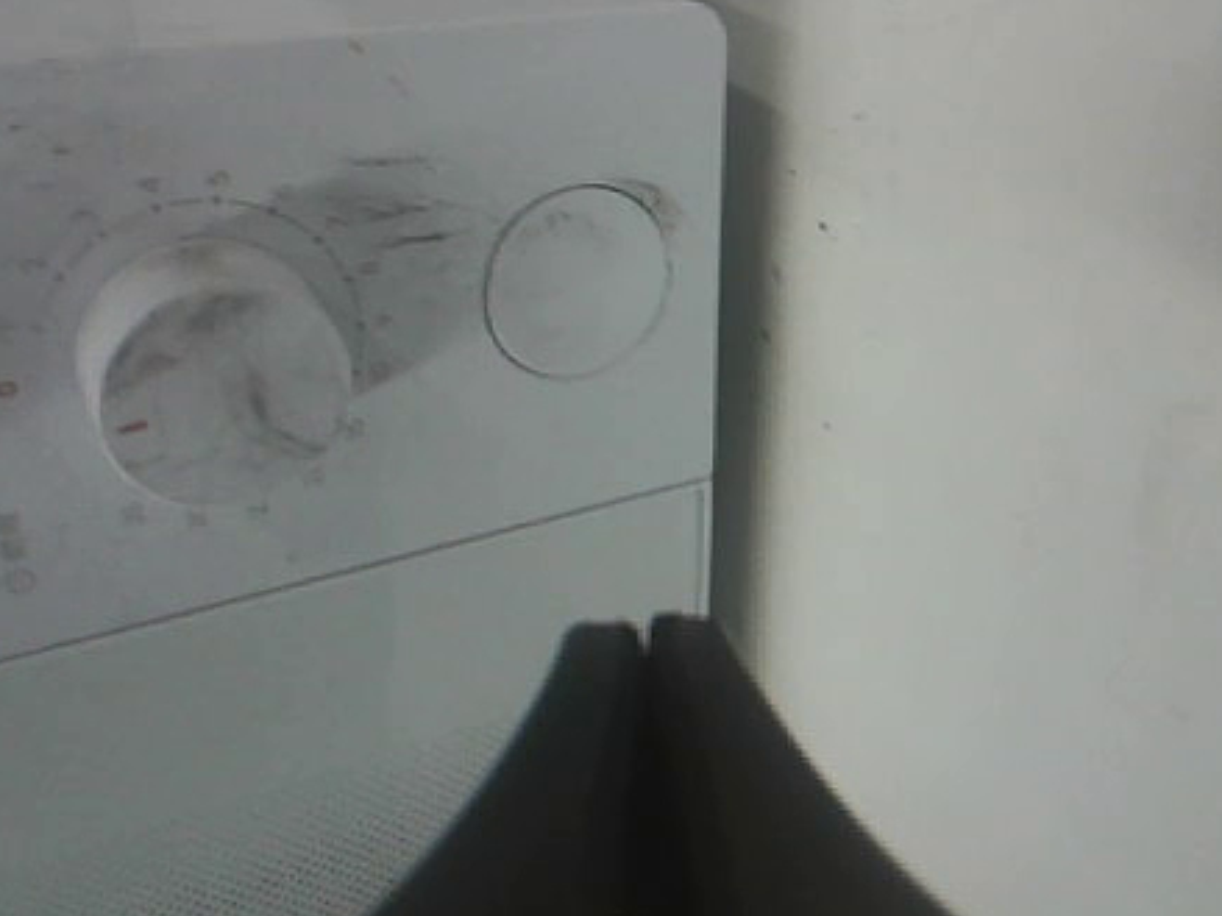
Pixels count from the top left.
Is the power knob at (212, 360) more than 50 millimeters wide, edge to edge?
[a] Yes
[b] No
=> [b] No
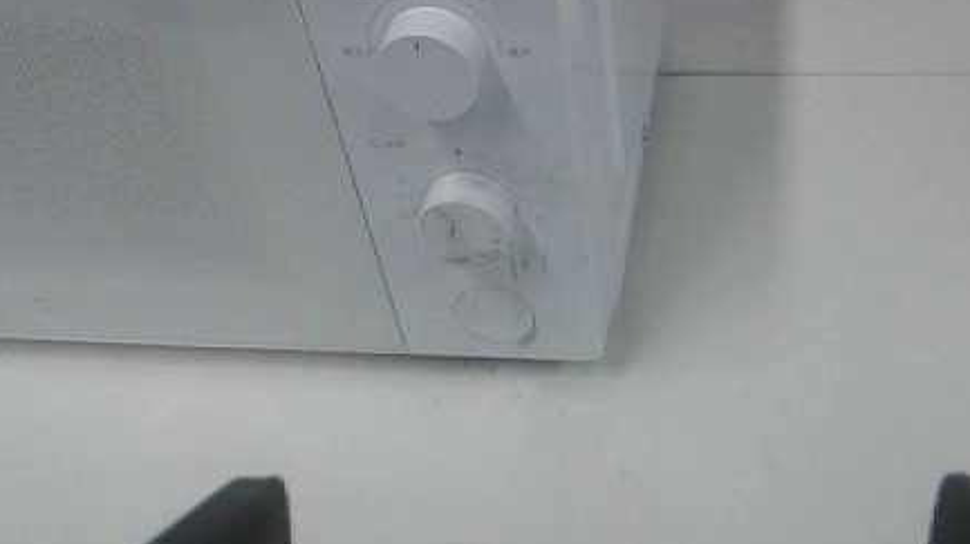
Is the round button at (435, 52) more than 20 millimeters wide, edge to edge?
[a] No
[b] Yes
=> [b] Yes
